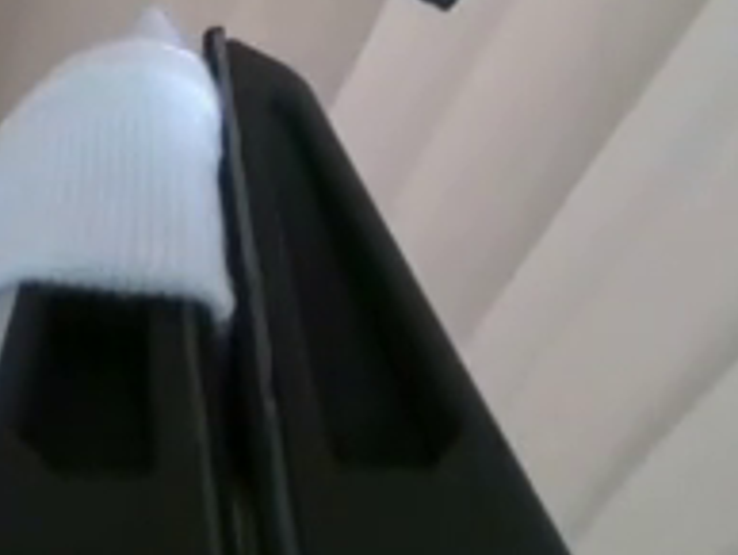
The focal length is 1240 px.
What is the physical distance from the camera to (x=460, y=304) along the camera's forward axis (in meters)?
0.99

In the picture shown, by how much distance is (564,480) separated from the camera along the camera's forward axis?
1.12 metres

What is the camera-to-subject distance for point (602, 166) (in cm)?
89.0

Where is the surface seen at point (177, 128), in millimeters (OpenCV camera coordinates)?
(-16, -12, 101)

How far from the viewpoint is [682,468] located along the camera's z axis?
110.5 cm

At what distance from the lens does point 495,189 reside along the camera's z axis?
0.91m

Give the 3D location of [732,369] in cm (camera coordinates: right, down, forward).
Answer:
(26.4, 6.5, 102.0)

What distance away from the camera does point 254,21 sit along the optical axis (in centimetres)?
81.2

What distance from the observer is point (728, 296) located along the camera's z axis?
0.97 m

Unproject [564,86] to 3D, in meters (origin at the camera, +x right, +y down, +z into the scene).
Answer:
(0.123, -0.126, 0.844)

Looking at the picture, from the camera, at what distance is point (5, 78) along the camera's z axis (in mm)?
850

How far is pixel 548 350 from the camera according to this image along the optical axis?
3.331ft
